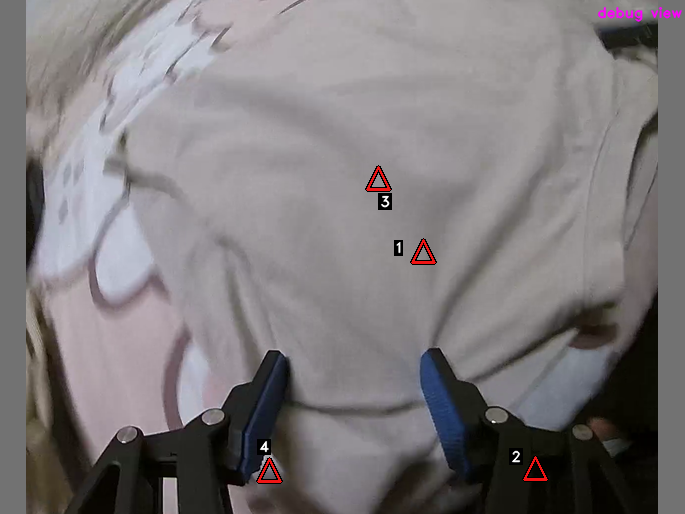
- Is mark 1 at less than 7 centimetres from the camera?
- No
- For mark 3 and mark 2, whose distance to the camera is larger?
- Mark 3
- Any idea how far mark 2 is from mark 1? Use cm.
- About 9.5 centimetres
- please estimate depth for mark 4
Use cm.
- About 11.1 centimetres
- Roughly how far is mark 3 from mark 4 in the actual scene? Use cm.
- About 14.6 centimetres
